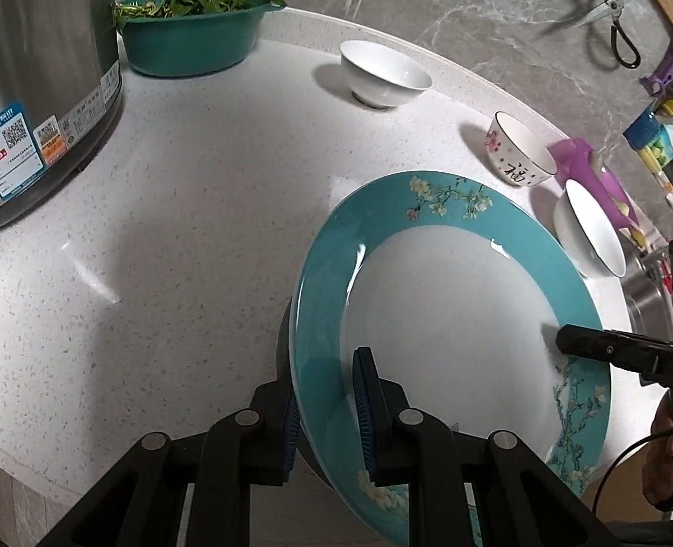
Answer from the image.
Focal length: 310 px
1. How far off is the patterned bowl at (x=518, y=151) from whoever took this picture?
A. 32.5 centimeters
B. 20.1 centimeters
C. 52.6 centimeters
A
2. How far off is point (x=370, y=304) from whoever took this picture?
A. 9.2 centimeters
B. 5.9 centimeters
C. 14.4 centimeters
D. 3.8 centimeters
C
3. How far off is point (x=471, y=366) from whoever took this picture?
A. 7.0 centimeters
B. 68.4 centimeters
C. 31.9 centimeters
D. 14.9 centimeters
D
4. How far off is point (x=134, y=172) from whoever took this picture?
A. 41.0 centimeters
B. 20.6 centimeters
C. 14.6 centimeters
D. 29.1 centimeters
B
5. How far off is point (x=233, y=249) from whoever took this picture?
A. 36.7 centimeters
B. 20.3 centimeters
B
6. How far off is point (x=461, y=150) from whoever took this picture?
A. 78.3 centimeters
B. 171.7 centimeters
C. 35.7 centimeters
C
